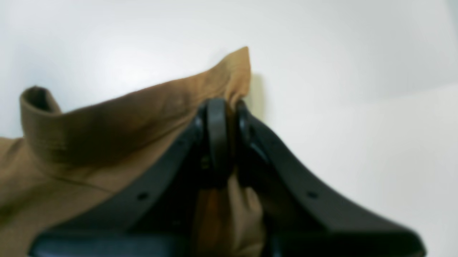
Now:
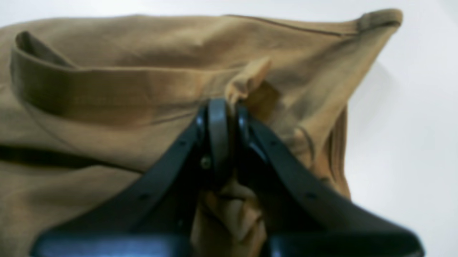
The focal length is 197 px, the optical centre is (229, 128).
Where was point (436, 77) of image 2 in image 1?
out of view
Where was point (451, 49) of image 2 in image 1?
out of view
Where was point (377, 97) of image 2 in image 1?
out of view
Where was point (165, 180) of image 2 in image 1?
on the gripper
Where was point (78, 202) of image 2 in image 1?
out of view
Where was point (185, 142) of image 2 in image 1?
on the gripper
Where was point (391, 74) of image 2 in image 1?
out of view
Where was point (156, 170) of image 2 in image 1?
on the gripper
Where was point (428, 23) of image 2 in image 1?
out of view
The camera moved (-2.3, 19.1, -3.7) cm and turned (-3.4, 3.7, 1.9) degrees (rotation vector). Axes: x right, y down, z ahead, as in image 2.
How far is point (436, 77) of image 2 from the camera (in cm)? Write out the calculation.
In image 1: out of view, so can't triangulate
Estimated depth ~ 15.1 cm
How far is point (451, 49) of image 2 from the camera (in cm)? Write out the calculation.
In image 1: out of view, so can't triangulate
Estimated depth ~ 15.6 cm
